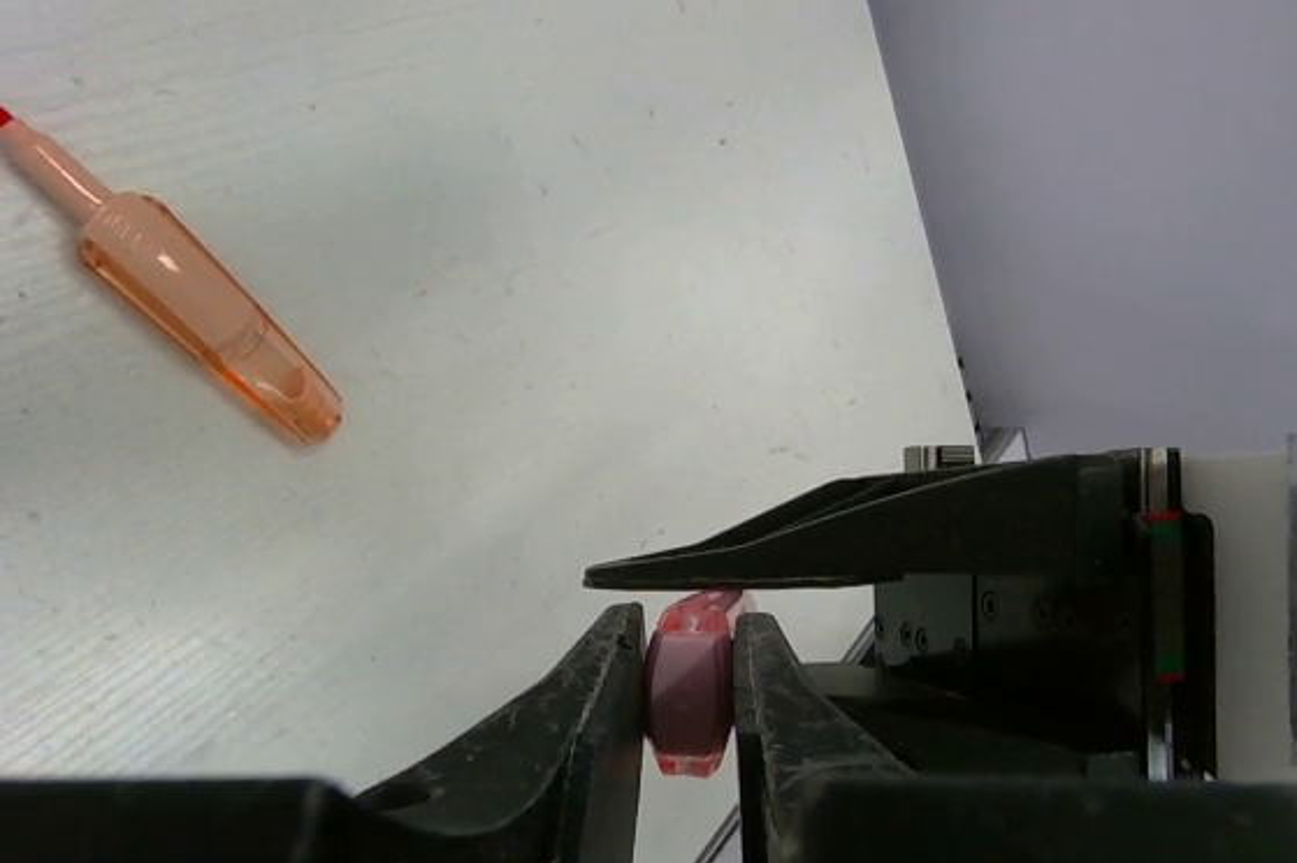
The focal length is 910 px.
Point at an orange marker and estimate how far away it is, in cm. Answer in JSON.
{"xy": [135, 242], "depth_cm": 24.9}
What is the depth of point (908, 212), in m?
0.62
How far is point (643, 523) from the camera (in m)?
0.42
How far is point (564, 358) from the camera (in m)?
0.39
